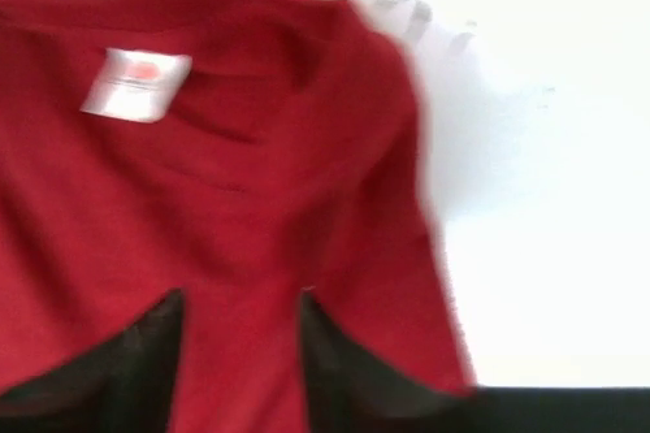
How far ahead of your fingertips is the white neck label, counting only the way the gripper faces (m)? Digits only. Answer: 0.083
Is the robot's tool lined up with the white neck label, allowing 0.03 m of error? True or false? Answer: False
